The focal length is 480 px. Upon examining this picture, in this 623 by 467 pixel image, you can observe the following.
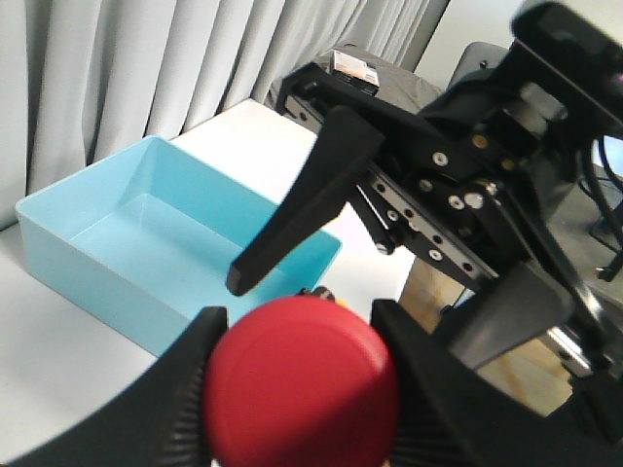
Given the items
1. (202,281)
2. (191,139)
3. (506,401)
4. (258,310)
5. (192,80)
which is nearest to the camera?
(506,401)

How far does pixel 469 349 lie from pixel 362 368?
69mm

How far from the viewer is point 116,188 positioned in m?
0.648

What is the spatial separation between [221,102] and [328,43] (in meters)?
0.584

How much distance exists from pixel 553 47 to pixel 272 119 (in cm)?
92.0

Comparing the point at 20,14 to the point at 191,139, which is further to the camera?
the point at 191,139

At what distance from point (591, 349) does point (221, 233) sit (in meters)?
0.589

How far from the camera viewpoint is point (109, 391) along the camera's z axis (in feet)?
1.601

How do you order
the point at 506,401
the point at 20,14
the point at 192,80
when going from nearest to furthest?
the point at 506,401 < the point at 20,14 < the point at 192,80

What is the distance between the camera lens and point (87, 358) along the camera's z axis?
505 mm

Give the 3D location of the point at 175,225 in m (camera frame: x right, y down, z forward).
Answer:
(-0.197, 0.019, 0.694)

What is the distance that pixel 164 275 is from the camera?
0.617 m

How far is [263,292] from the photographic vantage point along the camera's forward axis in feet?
2.150

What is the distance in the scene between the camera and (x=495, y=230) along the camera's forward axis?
17.1 centimetres

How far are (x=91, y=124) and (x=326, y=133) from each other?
1.936ft

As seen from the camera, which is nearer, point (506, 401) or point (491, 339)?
point (506, 401)

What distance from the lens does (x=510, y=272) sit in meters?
0.156

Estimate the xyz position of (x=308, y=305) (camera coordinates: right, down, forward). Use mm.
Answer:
(-1, 19, 95)

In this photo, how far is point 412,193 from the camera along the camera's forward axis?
19.0 cm

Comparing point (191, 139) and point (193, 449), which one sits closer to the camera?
point (193, 449)

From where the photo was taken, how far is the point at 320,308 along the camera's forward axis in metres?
0.095

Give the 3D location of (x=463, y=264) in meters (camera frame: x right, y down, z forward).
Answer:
(0.058, 0.020, 0.183)

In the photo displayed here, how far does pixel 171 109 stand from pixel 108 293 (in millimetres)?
387
